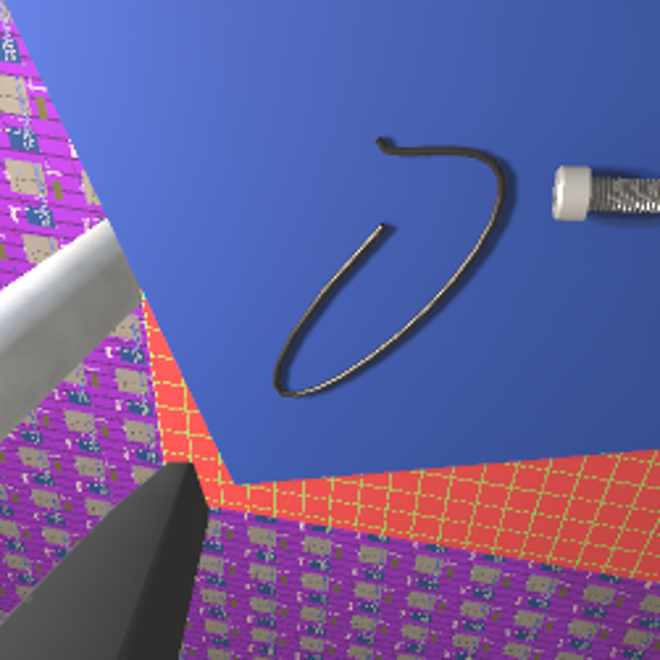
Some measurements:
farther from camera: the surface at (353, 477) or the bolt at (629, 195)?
The surface at (353, 477)

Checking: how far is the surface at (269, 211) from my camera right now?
0.352 meters

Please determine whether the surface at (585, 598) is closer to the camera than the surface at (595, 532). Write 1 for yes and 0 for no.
0

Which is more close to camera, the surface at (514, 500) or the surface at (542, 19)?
The surface at (542, 19)

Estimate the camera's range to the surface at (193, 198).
0.358 meters

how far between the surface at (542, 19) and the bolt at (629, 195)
0.086 meters

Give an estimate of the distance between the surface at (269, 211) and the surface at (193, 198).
0.042 meters

